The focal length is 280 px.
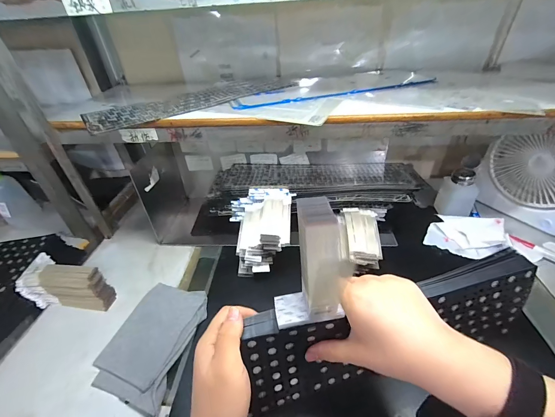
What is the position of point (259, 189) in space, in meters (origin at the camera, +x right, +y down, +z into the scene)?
(-0.034, -0.035, 0.529)

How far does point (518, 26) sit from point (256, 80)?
0.570 m

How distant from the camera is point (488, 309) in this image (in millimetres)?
348

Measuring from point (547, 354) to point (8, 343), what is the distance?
780 mm

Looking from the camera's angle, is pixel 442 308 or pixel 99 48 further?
pixel 99 48

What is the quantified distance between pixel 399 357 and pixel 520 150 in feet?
1.757

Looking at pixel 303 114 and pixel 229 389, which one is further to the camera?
pixel 303 114

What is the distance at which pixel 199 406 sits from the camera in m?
0.255

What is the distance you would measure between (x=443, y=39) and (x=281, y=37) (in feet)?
1.149

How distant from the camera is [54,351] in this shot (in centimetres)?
40.7

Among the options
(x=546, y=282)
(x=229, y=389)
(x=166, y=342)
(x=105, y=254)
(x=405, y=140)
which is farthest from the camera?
(x=405, y=140)

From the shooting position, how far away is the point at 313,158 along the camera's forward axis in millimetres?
644

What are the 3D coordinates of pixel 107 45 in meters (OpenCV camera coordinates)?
(-0.371, -0.356, 0.618)

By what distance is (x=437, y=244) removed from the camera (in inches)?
21.61

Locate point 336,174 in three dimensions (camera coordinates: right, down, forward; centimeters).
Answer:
(12.1, -6.9, 58.1)

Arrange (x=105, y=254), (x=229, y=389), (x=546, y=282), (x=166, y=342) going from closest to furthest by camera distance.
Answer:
(x=229, y=389) → (x=166, y=342) → (x=546, y=282) → (x=105, y=254)

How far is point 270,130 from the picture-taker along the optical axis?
437mm

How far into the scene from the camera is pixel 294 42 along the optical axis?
620mm

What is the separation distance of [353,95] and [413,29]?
0.275m

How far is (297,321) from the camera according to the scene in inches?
10.88

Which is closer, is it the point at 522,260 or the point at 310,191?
the point at 522,260

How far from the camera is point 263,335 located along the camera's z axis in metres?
0.283

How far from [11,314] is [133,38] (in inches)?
22.95
